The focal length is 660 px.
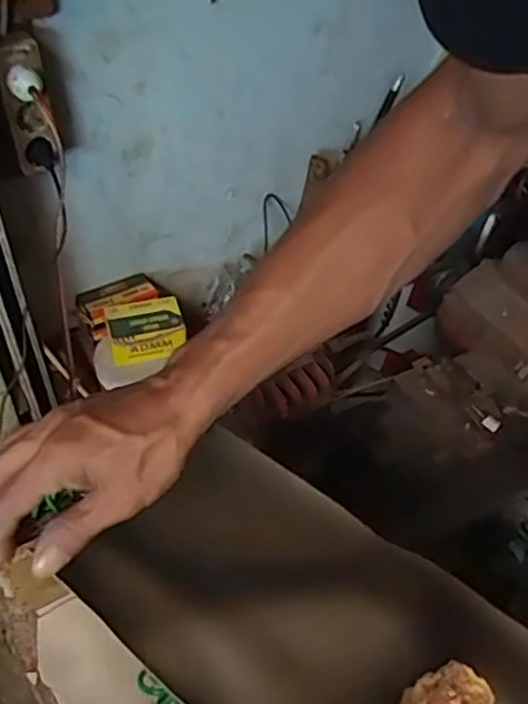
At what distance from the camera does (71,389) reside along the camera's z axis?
39.44 inches

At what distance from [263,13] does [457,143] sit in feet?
2.344

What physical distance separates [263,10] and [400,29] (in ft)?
0.962

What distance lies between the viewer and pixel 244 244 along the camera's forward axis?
122.6 centimetres

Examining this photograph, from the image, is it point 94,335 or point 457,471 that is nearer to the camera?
point 457,471

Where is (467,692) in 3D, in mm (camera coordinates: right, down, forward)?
(96, 160, 305)

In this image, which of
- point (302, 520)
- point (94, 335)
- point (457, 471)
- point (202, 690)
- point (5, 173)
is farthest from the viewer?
point (94, 335)

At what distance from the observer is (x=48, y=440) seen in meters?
0.381

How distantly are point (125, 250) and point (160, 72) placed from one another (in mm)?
280

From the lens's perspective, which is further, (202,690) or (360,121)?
(360,121)

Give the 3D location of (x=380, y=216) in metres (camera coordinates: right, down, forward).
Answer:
(0.066, -0.076, 0.384)

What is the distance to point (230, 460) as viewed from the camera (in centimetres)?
48.7

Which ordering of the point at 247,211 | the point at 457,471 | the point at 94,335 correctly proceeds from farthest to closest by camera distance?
the point at 247,211 → the point at 94,335 → the point at 457,471

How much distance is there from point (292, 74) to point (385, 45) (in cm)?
18.7

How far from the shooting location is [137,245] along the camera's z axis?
1.093 meters

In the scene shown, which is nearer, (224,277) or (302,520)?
(302,520)

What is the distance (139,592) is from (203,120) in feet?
2.657

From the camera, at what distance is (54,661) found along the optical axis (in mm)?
977

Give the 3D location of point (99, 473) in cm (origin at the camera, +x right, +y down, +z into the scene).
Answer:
(-9.4, 7.0, 37.6)

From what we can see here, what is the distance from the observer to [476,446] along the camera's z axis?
922 mm

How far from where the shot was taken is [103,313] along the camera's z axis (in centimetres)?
103.4

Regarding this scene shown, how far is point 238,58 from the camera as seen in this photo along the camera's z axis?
1.000 m

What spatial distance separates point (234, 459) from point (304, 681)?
16.8 cm
